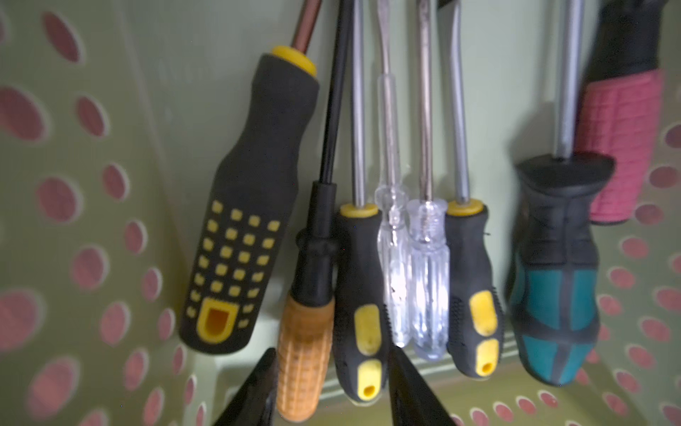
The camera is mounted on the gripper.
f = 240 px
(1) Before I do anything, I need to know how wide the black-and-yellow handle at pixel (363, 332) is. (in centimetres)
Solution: 1.9 cm
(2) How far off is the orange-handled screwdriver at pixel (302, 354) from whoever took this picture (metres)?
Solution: 0.092 m
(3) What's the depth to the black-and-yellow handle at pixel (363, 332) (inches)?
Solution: 3.7 in
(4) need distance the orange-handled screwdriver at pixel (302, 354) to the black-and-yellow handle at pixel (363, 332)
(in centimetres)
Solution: 2.5 cm
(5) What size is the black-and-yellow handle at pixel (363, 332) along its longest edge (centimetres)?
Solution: 7.8 cm
